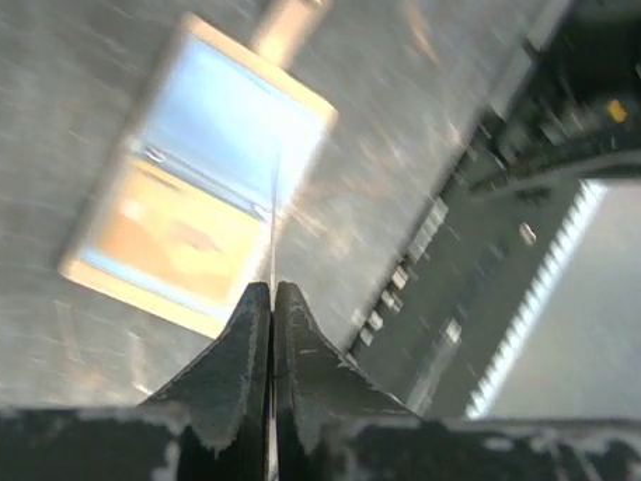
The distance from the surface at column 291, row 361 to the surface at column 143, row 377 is 0.276 metres.
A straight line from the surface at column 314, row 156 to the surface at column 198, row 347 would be 0.136 metres long.
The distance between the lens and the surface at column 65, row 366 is 0.321 metres.
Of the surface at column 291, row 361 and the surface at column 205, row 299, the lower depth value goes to the surface at column 291, row 361.
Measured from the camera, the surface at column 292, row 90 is 0.359 metres away.
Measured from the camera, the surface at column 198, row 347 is 0.358 metres away.
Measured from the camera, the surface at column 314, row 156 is 0.378 metres away.
